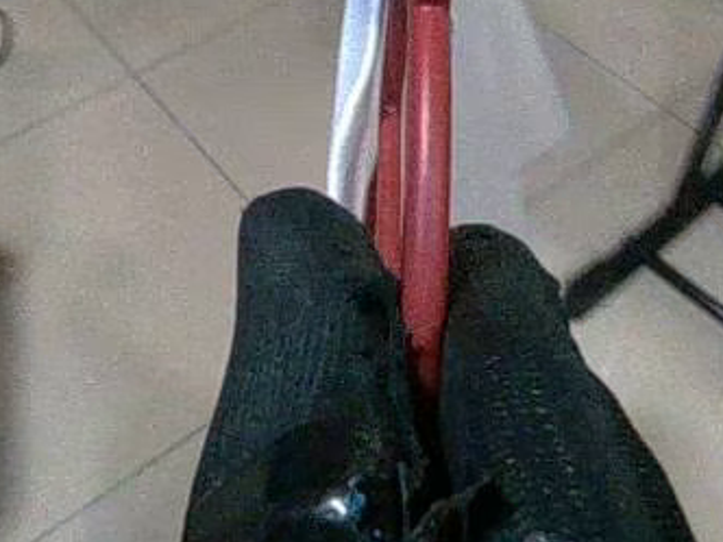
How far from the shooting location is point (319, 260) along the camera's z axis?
78 mm

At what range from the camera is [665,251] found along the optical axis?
41.79 inches

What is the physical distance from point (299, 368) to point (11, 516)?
976 mm

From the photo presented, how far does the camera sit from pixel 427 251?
0.081 m

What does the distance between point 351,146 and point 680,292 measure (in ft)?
3.163

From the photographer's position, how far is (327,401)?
6.5 cm

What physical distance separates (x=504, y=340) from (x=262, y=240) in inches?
1.00

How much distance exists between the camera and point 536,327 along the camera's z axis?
76mm

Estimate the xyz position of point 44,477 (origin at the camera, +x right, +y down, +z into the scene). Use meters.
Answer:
(-0.340, 0.220, 0.957)

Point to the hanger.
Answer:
(430, 29)

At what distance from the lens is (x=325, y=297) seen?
0.241ft

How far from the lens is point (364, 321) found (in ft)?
0.237

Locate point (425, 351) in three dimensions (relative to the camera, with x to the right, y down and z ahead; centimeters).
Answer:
(0.5, 0.7, 7.8)

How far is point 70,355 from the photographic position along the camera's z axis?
1.034 meters

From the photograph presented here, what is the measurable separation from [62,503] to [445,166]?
0.950 m
